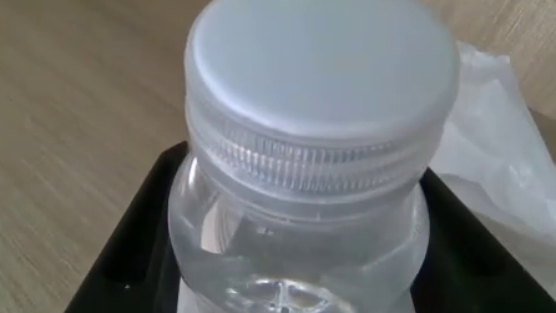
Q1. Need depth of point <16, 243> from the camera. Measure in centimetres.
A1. 23.4 cm

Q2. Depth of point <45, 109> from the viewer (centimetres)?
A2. 29.9 cm

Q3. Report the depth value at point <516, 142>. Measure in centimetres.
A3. 15.4 cm

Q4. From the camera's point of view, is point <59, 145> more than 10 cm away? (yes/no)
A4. yes

